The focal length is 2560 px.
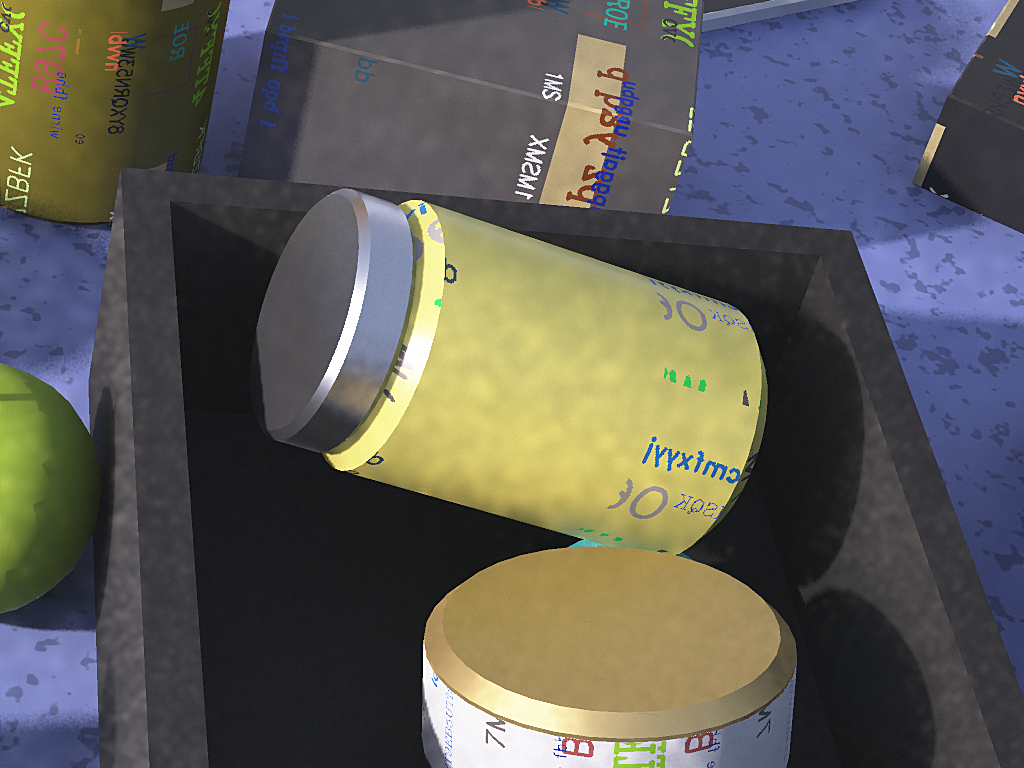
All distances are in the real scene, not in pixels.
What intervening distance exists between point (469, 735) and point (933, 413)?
0.859 ft

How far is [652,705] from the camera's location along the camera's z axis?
55.0cm

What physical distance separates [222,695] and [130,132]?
0.596 ft

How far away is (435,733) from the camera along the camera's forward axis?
0.574 meters

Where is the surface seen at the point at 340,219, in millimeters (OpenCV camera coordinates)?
(-40, -39, 603)

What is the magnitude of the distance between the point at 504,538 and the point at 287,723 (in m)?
0.093

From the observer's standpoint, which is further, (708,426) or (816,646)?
(816,646)

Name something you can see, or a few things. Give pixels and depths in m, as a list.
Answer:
- box [480, 98]: 0.746 m

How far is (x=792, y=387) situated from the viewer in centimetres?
70.5

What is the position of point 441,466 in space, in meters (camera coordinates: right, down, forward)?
(-0.017, 0.019, 0.604)

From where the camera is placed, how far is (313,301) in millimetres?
604

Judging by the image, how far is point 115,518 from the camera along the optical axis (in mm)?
608

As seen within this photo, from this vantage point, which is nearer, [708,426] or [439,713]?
[439,713]

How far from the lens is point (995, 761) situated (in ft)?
1.863

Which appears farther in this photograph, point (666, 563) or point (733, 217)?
point (733, 217)

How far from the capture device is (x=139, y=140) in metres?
0.728

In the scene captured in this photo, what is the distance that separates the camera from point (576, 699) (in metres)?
0.551
